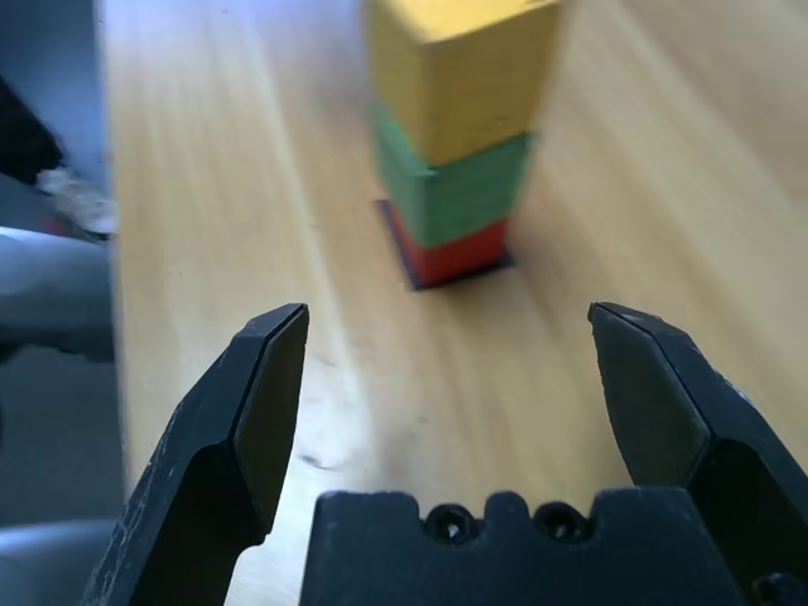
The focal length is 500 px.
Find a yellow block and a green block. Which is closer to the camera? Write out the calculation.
Yellow block: pixel (458, 66), depth ~ 12.5 cm
Green block: pixel (447, 202), depth ~ 17.0 cm
Compare the depths: 12.5 < 17.0
Answer: yellow block
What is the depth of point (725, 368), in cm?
19.0
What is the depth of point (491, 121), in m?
0.146
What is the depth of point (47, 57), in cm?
136.3
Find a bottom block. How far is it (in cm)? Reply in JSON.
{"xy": [477, 253], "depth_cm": 20.5}
